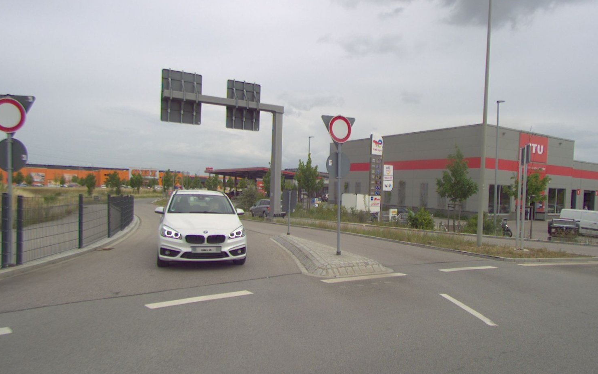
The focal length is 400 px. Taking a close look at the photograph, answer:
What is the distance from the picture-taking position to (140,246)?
34.4 feet

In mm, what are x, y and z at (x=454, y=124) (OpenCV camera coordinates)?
(15794, -6038, 40646)

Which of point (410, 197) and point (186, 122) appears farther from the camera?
point (410, 197)

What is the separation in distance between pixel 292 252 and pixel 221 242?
9.68 feet

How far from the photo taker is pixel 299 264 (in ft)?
27.4

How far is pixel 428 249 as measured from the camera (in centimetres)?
1185

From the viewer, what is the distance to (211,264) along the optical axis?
807cm

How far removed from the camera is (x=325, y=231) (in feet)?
59.2

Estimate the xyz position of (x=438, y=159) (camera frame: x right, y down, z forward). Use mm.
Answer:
(14722, -2754, 42307)

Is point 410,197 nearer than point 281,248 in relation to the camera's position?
No

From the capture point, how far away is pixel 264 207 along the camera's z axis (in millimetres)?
32814

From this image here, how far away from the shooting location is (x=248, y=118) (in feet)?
87.0

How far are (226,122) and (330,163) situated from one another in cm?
3447

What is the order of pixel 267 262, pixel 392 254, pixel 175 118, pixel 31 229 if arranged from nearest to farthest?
pixel 267 262, pixel 392 254, pixel 31 229, pixel 175 118

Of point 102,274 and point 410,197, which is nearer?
point 102,274

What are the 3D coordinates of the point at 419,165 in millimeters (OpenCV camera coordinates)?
(13377, -2293, 44495)

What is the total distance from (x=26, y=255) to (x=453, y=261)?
9.65 m

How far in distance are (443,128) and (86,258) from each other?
39.4 meters

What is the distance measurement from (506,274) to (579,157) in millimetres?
51397

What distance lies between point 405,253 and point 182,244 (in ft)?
19.5

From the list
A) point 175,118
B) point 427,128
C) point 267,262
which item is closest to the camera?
point 267,262

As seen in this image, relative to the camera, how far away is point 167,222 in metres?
7.81

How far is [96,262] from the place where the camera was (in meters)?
7.97
